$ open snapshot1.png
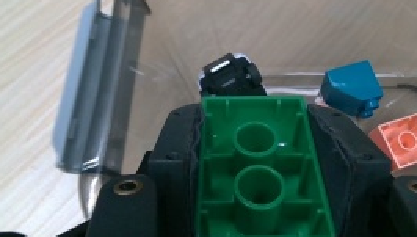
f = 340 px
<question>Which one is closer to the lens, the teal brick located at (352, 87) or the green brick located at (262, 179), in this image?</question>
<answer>the green brick</answer>
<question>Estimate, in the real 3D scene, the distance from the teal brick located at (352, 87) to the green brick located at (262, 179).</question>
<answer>7 in</answer>
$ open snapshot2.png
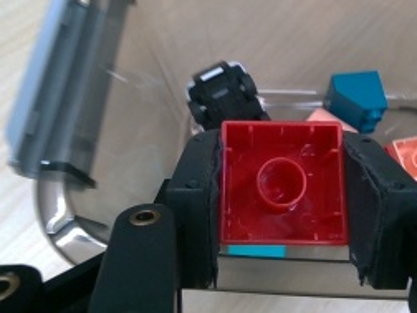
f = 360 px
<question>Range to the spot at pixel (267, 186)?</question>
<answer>4 in</answer>
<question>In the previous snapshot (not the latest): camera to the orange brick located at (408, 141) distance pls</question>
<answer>9 in</answer>
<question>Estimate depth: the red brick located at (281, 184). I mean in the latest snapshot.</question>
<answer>4 in</answer>
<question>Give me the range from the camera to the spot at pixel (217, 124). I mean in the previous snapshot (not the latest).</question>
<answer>4 in</answer>
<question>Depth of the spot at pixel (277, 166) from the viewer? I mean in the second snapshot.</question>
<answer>4 in</answer>
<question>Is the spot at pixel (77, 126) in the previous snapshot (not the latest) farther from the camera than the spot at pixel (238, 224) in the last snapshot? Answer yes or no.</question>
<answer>yes</answer>
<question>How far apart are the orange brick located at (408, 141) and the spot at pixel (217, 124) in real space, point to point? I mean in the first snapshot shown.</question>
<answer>7 in</answer>
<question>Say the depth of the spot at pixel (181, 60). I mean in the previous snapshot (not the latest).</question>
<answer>9 in</answer>
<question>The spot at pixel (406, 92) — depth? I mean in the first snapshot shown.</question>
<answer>10 in</answer>
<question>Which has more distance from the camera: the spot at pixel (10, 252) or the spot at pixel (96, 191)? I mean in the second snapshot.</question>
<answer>the spot at pixel (10, 252)</answer>
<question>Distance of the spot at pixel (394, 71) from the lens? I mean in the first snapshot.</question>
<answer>11 in</answer>
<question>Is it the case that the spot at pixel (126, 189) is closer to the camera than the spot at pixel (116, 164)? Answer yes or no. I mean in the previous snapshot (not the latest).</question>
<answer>yes</answer>
